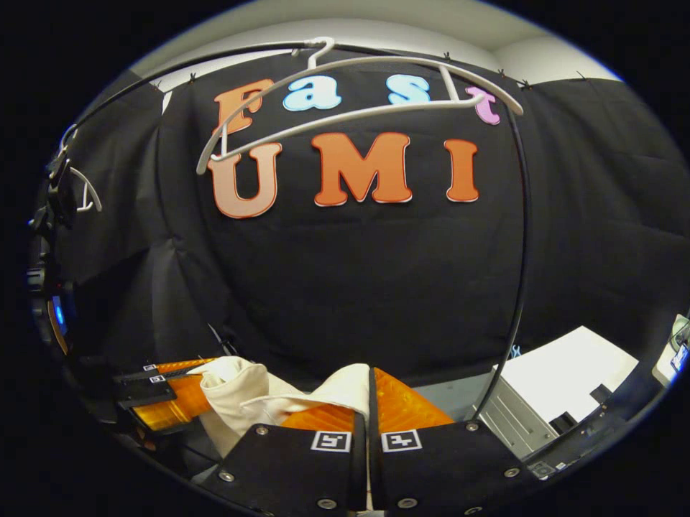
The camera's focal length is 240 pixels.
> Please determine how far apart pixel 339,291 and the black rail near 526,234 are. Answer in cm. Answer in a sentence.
Taking depth into account, pixel 339,291 and the black rail near 526,234 are 70.9 cm apart.
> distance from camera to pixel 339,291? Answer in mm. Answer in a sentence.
The camera is separated from pixel 339,291 by 922 mm.
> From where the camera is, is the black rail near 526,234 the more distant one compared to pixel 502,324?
no
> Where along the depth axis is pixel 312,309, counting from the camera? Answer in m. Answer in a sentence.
The distance between the lens and pixel 312,309 is 0.950 m.
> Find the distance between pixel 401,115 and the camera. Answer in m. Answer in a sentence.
The distance between the lens and pixel 401,115 is 0.750 m.
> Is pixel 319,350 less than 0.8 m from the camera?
no
